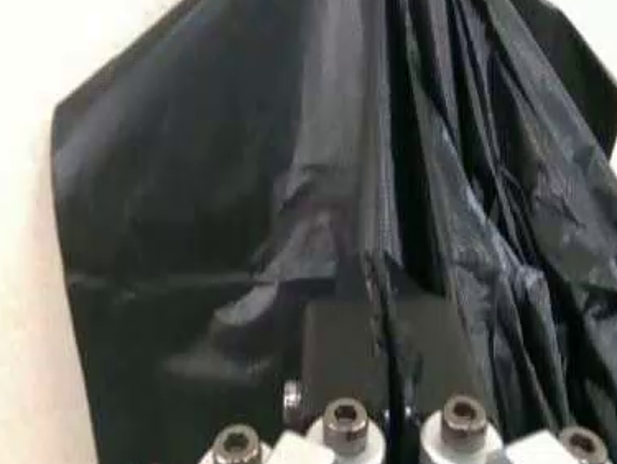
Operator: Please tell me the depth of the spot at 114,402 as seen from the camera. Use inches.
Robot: 9.2 inches or so.
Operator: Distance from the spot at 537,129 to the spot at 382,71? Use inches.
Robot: Close to 2.1 inches.
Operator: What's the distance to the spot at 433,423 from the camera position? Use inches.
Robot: That's 3.6 inches.
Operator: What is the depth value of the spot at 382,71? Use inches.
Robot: Its depth is about 7.2 inches.
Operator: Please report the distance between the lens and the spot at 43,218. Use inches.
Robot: The depth is 9.5 inches.
